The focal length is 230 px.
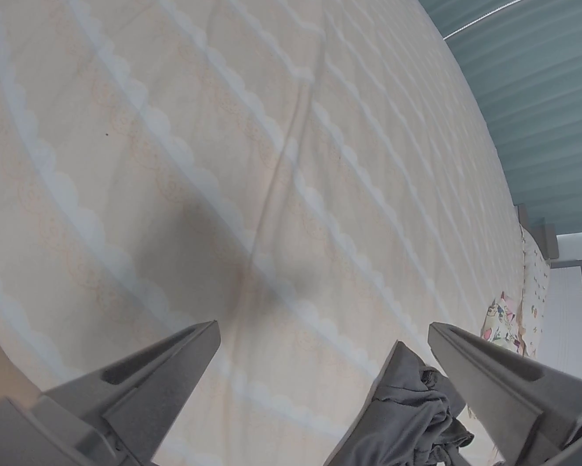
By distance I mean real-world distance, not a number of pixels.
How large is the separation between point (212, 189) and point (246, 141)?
0.048 meters

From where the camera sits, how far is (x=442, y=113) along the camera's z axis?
417 millimetres

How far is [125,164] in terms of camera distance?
0.413ft

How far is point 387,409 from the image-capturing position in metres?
0.204

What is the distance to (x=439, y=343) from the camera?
7.6cm

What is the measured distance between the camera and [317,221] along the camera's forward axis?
0.657 feet

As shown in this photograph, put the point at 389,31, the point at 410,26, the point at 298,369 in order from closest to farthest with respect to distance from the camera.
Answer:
the point at 298,369, the point at 389,31, the point at 410,26

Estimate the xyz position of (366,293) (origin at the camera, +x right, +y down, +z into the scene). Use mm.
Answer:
(77, 64, 224)

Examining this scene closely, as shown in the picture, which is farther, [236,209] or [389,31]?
[389,31]

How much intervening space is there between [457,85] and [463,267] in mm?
680

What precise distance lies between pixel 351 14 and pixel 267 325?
0.471m

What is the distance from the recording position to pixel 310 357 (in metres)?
0.182

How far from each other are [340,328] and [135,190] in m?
0.198

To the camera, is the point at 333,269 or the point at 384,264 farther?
the point at 384,264

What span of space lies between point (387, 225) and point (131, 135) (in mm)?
258

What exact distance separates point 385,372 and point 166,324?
0.231m

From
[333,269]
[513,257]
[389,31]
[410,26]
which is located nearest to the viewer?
[333,269]

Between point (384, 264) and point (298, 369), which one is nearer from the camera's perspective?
point (298, 369)

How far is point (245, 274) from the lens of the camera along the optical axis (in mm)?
162

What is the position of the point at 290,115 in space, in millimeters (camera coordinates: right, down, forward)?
(-3, -108, 195)

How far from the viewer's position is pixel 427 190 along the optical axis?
0.318 metres

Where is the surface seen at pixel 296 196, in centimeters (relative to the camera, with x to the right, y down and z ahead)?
(0.4, -3.1, 19.1)

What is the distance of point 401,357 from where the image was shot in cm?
23.4
